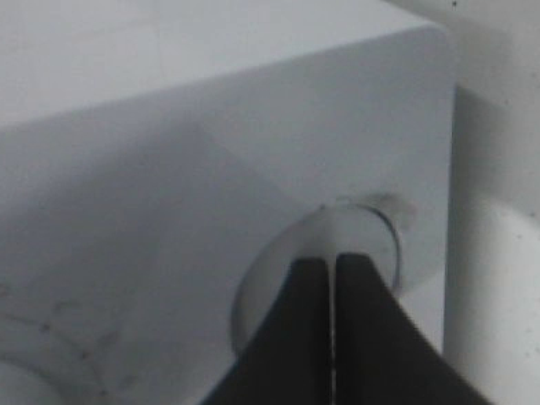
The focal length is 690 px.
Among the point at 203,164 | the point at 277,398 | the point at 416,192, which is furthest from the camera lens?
the point at 416,192

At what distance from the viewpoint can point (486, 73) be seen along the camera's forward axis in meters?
0.133

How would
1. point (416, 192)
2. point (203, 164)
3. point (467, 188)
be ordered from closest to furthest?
point (203, 164)
point (416, 192)
point (467, 188)

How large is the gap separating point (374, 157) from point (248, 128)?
0.080 feet

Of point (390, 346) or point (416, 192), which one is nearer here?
point (390, 346)

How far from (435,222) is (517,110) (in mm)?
27

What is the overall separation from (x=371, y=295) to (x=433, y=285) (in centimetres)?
3.5

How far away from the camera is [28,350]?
0.329 feet

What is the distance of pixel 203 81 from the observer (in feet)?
0.324

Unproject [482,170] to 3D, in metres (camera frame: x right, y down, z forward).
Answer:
(0.045, -0.007, 0.142)

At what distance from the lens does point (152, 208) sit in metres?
0.099

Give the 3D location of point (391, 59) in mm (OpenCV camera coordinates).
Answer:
(20, -23, 109)

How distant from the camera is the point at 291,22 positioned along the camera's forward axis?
11.9 centimetres

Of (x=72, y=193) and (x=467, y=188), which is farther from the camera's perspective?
(x=467, y=188)

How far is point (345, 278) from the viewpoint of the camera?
0.109 m

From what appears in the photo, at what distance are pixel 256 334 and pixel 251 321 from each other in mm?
23

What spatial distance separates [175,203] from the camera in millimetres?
101

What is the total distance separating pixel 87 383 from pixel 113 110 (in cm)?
4.2

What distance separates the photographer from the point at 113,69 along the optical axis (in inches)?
4.03

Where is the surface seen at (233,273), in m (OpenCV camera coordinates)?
(-0.006, 0.011, 0.111)

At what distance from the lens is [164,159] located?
0.097 meters

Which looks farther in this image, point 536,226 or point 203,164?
point 536,226

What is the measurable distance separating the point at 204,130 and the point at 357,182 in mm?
30
